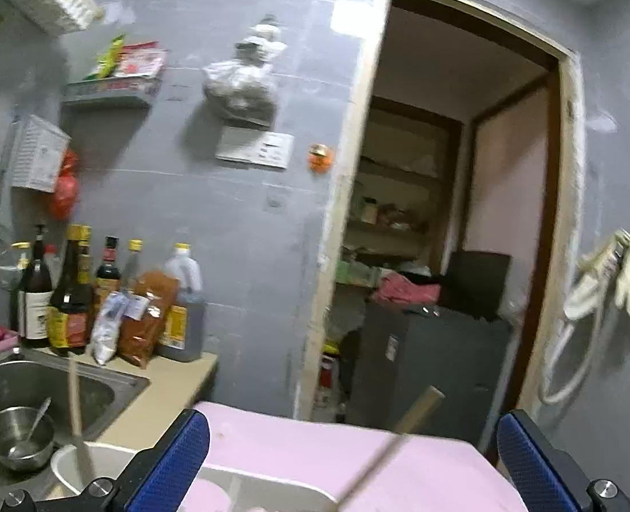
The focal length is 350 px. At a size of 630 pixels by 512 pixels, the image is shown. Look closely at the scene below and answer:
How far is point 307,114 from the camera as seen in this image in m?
0.83

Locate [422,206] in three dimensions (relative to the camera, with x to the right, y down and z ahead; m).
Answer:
(0.691, -0.338, 2.207)

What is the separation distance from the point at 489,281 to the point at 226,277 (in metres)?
1.10

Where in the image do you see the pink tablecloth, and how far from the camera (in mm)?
(428,477), 393 mm

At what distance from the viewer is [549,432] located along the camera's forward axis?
33.32 inches

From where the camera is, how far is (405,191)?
2205 mm

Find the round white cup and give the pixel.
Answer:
(68, 460)

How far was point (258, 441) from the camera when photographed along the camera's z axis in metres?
0.43

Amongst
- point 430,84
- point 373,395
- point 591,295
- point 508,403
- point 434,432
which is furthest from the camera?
point 430,84

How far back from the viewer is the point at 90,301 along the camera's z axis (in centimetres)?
66.4

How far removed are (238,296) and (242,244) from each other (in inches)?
4.77

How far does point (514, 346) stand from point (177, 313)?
123.6 centimetres

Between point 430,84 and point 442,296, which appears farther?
point 430,84

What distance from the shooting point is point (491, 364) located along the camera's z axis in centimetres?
125.4

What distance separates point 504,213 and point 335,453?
149.3 cm

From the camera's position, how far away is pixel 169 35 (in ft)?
2.61

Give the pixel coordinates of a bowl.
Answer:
(19, 437)

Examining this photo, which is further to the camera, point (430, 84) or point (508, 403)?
point (430, 84)

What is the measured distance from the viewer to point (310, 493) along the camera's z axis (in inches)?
7.40

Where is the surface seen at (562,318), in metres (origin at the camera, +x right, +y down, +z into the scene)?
(0.701, 0.153, 0.809)
